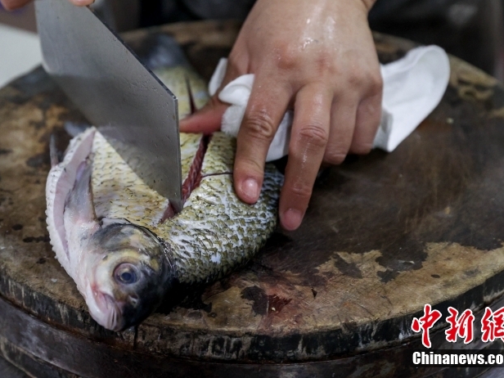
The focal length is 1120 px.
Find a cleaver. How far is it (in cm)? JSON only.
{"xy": [111, 87], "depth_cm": 70.7}
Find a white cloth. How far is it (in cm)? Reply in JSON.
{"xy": [397, 99], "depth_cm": 79.2}
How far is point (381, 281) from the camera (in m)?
0.646
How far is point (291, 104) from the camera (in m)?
0.722
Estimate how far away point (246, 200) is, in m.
0.684
